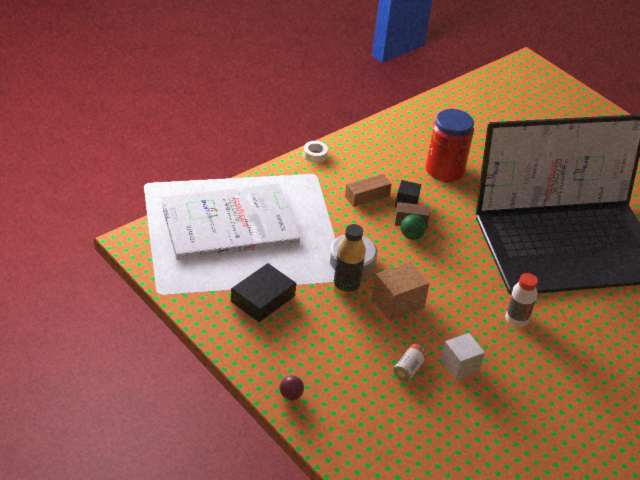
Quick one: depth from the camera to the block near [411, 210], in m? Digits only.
2.15

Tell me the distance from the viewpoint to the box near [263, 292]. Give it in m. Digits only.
1.96

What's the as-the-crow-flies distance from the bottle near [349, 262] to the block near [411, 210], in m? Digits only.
0.25

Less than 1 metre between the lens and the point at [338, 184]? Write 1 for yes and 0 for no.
0

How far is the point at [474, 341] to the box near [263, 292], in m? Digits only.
0.37

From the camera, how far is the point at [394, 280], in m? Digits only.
1.97

